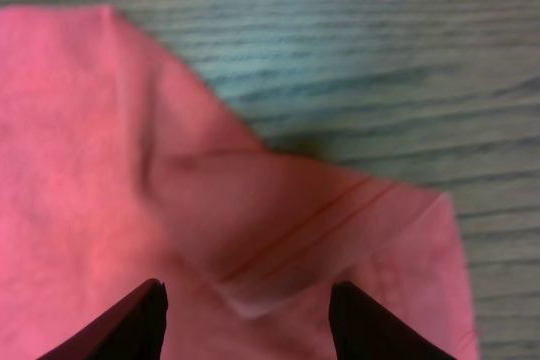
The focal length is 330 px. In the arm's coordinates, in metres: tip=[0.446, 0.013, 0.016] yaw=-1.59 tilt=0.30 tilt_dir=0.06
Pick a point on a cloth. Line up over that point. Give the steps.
Cloth: at (108, 185)
Spot straight below the gripper: (248, 270)
Offset right in the picture ≈ -0.051 m
Offset up in the picture ≈ 0.029 m
Picture right, in the arm's axes = (cos(yaw), sin(yaw)) = (cos(-1.59), sin(-1.59)) = (-0.019, -1.000)
Picture up, in the arm's axes = (-sin(yaw), cos(yaw)) = (1.000, -0.019)
Move = offset right × picture right + offset up × picture up = -0.051 × (-0.019, -1.000) + 0.029 × (1.000, -0.019) = (0.030, 0.050) m
Target = tip + move = (0.446, 0.013) + (0.030, 0.050) = (0.476, 0.063) m
Length of the move = √(0.030² + 0.050²) = 0.058 m
Lined up to begin with (within 0.02 m)? 0.058 ≥ 0.02, so no
